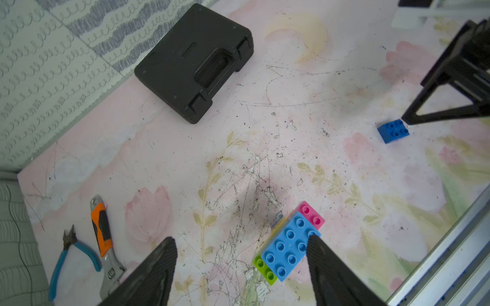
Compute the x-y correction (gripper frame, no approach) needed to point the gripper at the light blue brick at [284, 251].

4.7 centimetres to the right, 8.7 centimetres down.

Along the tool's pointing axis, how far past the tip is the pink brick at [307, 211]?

9.3 centimetres.

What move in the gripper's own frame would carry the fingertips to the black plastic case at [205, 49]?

8.0 centimetres to the left, 10.1 centimetres up, 36.7 centimetres forward.

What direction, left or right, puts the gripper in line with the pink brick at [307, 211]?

Right.

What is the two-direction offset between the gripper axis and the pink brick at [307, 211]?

8.0 centimetres to the right, 7.0 centimetres down.

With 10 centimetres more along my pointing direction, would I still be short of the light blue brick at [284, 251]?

Nope.

